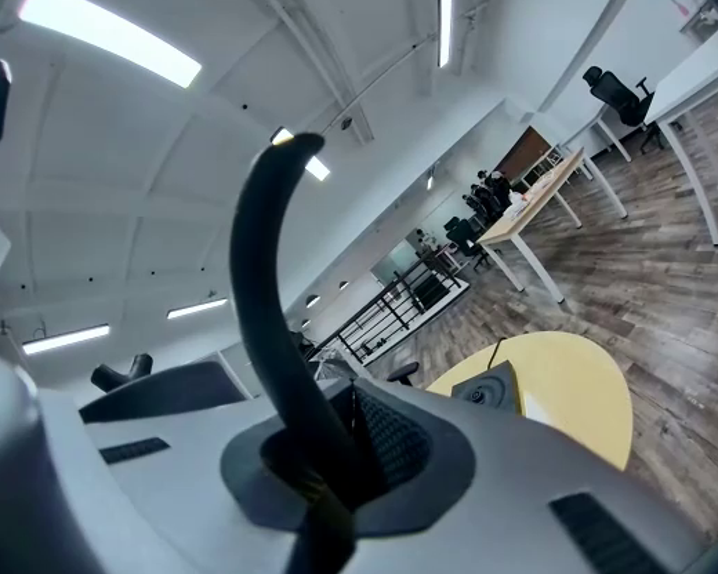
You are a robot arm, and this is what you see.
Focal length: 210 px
- distant one of the spot at (488, 359), the spot at (485, 388): the spot at (488, 359)
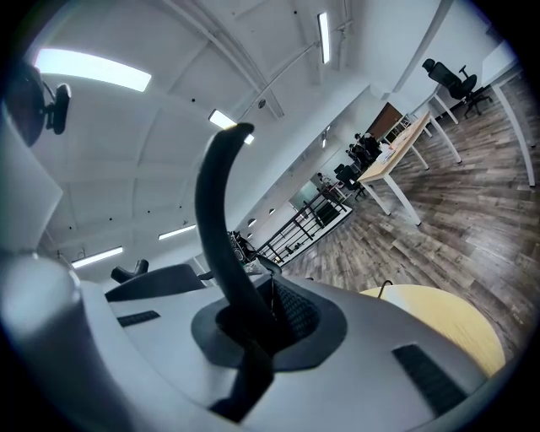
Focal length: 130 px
- distant one of the curved handle located at (211, 211), the spot at (232, 97): the spot at (232, 97)
